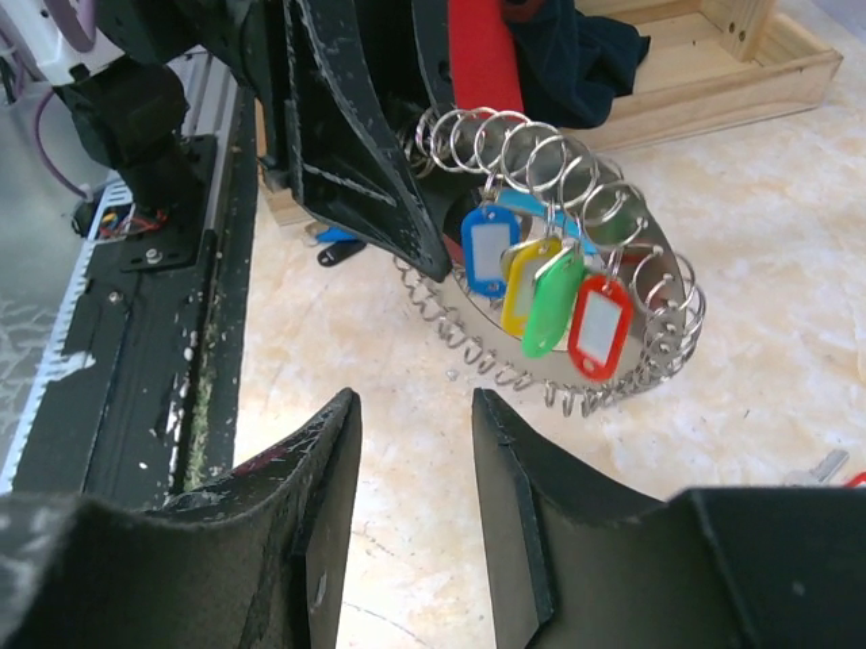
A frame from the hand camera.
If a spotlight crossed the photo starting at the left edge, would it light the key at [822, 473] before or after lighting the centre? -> After
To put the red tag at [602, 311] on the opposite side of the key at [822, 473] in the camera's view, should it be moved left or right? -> Right
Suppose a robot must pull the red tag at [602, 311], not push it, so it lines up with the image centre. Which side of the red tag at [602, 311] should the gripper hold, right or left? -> Left
